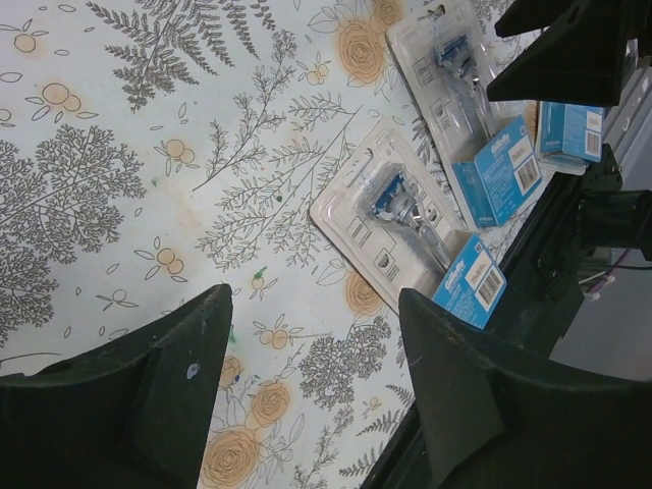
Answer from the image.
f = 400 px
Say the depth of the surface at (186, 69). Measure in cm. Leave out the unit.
22.4
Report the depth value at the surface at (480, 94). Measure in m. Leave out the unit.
0.328
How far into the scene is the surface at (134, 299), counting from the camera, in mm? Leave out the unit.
217
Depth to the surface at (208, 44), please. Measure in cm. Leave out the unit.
22.9
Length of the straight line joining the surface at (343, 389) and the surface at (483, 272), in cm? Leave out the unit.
15.3
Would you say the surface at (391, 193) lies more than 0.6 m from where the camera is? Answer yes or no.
No
